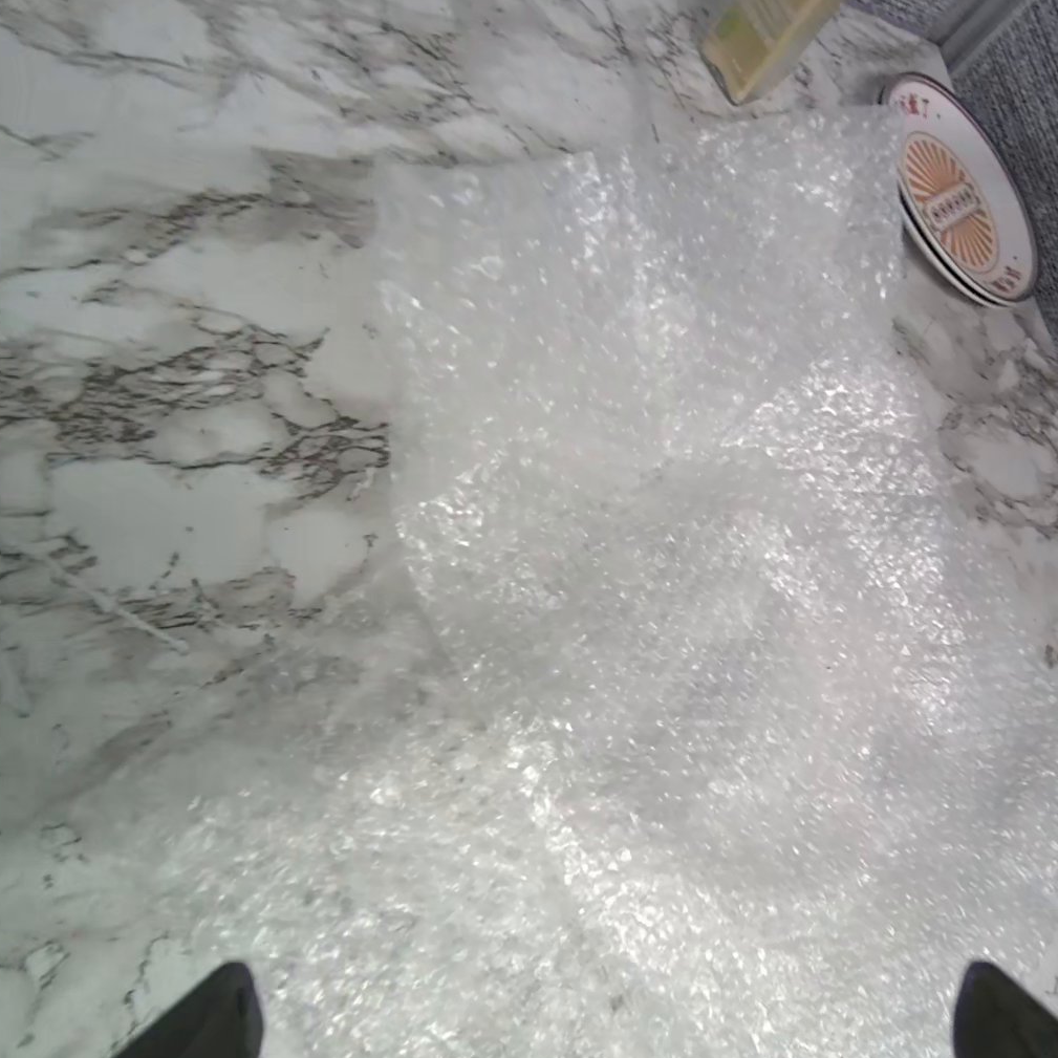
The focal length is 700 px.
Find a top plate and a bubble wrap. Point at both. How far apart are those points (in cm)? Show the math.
Top plate: at (959, 189), depth ≈ 56.0 cm
Bubble wrap: at (771, 792), depth ≈ 30.5 cm
Gap across the image ≈ 43.9 cm
Depth gap = 56.0 - 30.5 = 25.5 cm
Total distance = sqrt(gap across the image^2 + depth gap^2) = sqrt(43.9^2 + 25.5^2) = 50.8 cm
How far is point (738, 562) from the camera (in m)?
0.33
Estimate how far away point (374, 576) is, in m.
0.24
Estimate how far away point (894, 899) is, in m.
0.33
